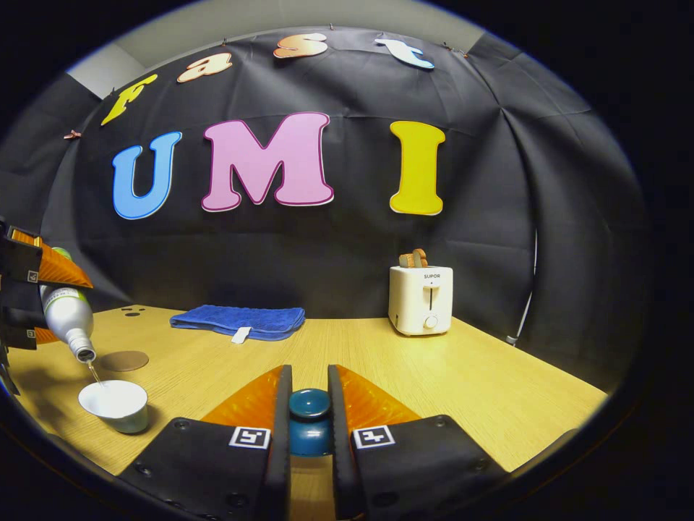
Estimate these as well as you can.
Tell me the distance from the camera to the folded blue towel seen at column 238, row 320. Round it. 22 in
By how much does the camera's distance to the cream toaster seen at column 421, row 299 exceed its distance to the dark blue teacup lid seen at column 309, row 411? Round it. 15 in
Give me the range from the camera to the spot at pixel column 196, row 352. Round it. 14 in
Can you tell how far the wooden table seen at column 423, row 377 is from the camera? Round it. 12 in
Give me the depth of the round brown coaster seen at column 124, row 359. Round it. 10 in
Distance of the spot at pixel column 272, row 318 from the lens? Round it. 23 in
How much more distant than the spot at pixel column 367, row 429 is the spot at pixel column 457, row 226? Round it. 23 in
